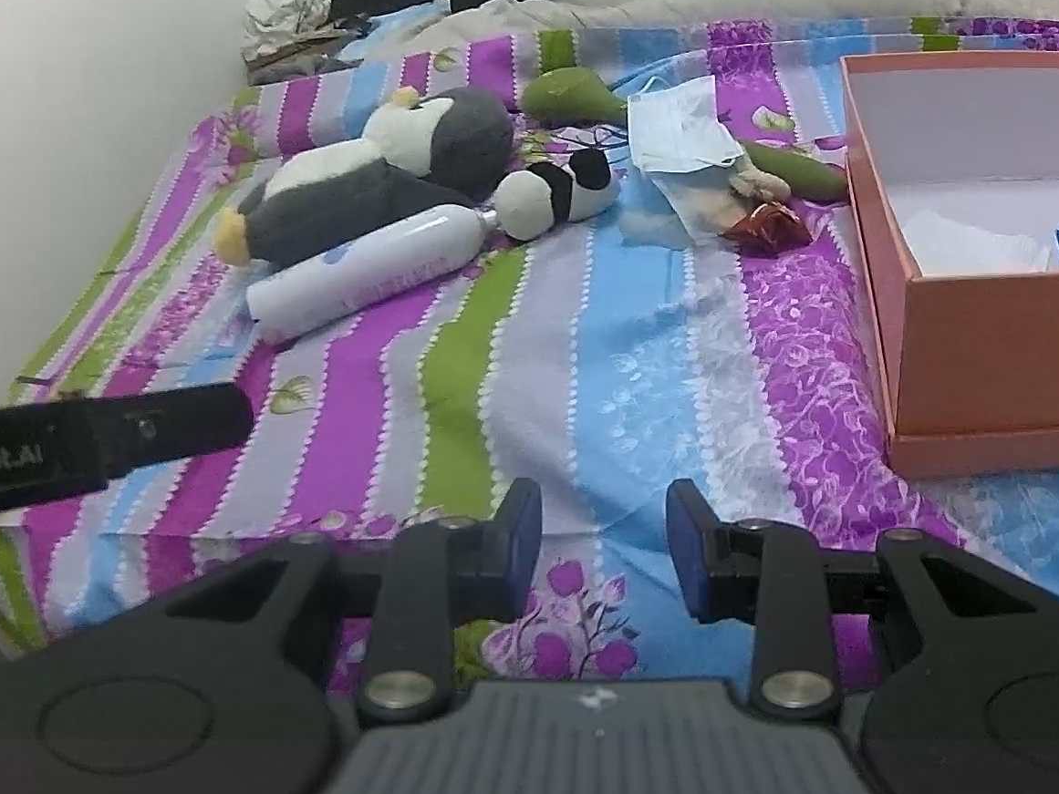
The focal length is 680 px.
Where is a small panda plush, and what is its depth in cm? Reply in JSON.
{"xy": [557, 197], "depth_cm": 56.3}
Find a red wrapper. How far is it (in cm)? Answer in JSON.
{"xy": [763, 224], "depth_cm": 49.2}
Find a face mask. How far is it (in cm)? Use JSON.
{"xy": [681, 133], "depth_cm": 61.3}
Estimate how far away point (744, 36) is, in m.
0.755
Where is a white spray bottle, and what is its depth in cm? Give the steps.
Location: (368, 279)
Edges: (362, 237), (387, 299)
Apparent span = √((387 − 362)² + (299 − 237)²) = 67 px
Real span ≈ 5.7 cm
Depth = focal length × real span / apparent span = 680 × 5.7 / 67 = 57.9 cm
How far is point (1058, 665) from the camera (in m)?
0.051
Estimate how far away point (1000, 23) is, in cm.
67.8
